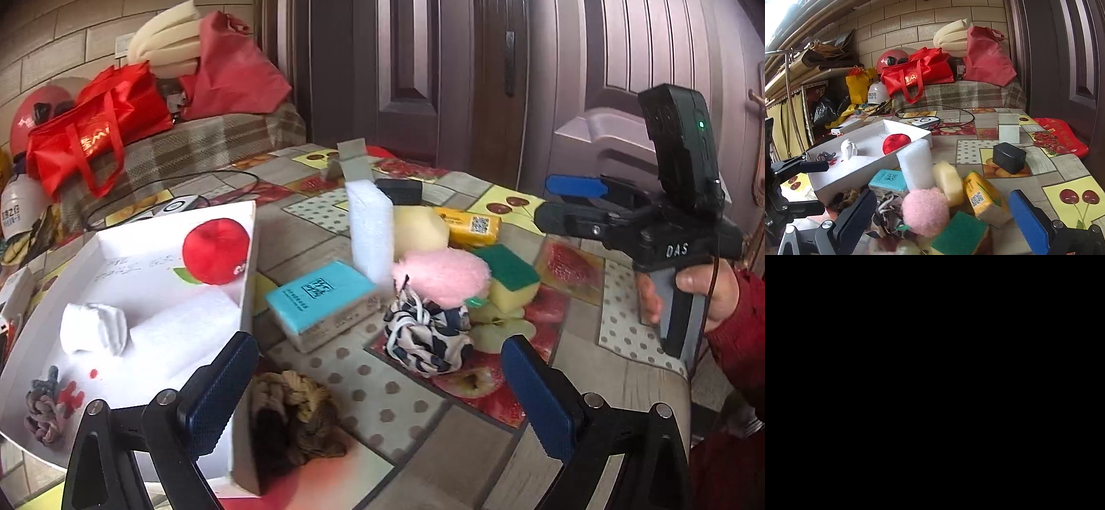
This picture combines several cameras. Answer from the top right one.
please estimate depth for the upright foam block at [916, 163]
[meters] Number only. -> 0.215
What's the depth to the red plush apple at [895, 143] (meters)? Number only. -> 0.338
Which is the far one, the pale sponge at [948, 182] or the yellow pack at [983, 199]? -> pale sponge
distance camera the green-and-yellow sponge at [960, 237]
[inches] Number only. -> 5.7
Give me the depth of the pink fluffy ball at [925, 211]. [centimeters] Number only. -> 16.9
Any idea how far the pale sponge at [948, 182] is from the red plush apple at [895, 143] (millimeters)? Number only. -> 185
